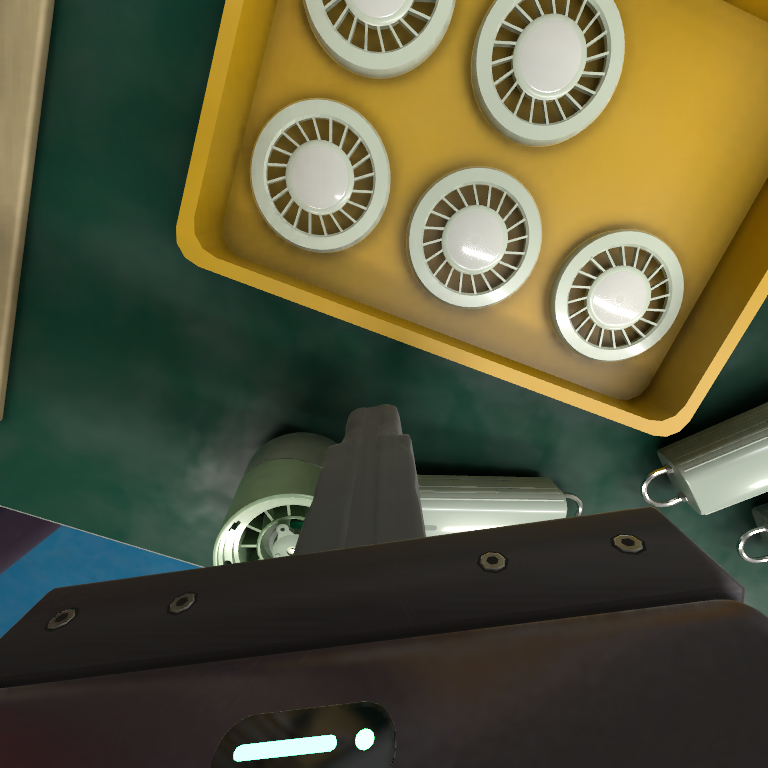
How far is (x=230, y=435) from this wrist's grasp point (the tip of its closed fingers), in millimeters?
90

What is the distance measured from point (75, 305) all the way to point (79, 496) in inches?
4.31

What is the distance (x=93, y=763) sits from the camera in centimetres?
4.4

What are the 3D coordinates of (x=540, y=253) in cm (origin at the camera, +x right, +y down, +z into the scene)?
(7.4, -6.2, 19.4)

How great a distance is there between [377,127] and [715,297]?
17.3 cm

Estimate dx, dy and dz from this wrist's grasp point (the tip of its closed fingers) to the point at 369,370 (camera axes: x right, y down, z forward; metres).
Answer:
(-0.004, -0.028, 0.029)

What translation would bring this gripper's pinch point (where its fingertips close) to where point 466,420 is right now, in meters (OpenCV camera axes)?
(0.047, -0.002, 0.036)

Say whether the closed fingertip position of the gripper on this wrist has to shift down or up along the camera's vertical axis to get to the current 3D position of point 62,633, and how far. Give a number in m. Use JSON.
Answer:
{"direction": "down", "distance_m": 0.018}

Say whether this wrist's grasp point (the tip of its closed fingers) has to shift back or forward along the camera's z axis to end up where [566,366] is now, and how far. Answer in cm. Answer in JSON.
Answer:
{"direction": "forward", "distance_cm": 2.5}

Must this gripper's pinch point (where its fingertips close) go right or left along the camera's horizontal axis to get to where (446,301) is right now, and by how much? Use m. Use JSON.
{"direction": "right", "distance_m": 0.033}

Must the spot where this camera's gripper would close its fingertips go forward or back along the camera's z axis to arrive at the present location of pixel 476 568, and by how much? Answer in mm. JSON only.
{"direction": "back", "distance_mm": 121}

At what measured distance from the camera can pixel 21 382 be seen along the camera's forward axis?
0.708 feet

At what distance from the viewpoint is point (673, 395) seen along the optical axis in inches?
7.66

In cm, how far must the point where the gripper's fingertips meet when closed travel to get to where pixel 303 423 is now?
5.5

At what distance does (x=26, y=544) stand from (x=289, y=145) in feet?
2.171

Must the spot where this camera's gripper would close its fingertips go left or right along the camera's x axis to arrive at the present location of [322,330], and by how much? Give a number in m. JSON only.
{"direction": "left", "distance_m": 0.028}

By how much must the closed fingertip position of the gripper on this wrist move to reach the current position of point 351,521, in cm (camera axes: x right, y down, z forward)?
(-0.5, 1.2, -8.4)

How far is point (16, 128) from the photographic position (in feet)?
0.584

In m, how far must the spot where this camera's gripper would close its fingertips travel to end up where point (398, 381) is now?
0.039

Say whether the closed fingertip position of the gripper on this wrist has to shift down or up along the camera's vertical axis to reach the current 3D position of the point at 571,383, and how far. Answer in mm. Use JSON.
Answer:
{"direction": "up", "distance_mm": 21}
